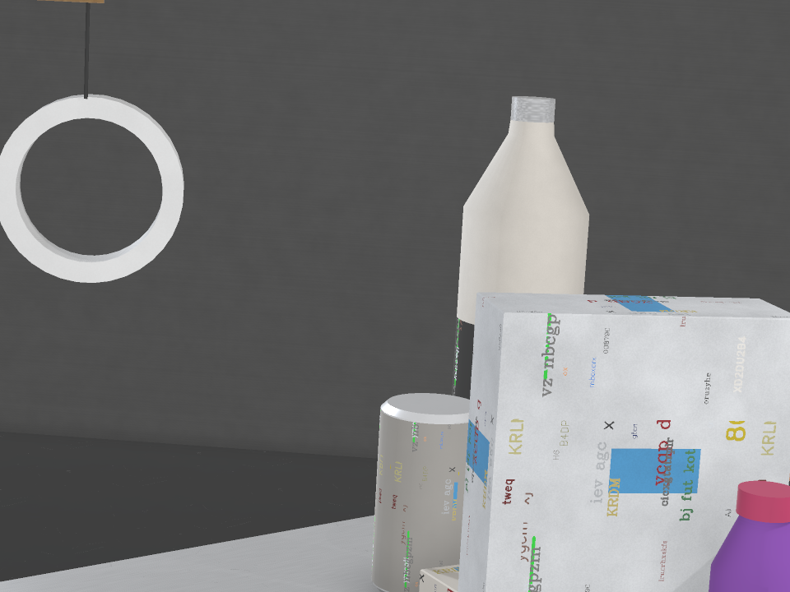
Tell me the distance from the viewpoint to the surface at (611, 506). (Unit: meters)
0.90 m.

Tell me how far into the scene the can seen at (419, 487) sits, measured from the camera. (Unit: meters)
1.06 m.

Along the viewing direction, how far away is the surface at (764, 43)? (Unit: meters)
3.93 m.

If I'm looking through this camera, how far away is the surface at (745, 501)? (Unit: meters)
0.85 m.

